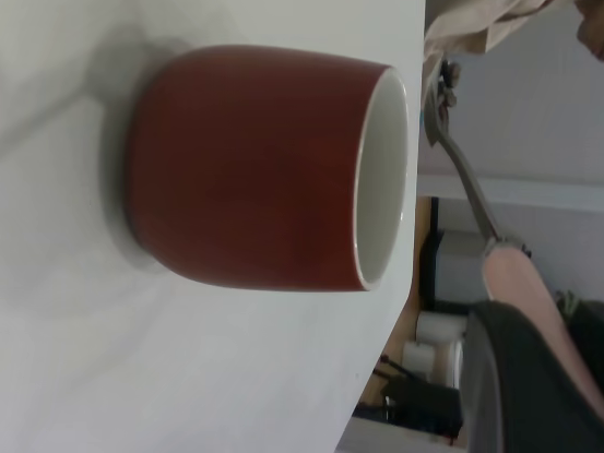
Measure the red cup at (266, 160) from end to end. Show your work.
Actual span ≈ 8.4 cm
Edge pixels: (258, 288), (274, 48)
Apparent span = sqrt((274 - 258)^2 + (288 - 48)^2) = 241 px
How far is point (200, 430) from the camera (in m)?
0.320
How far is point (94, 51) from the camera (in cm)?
21.7
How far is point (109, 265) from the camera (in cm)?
23.8
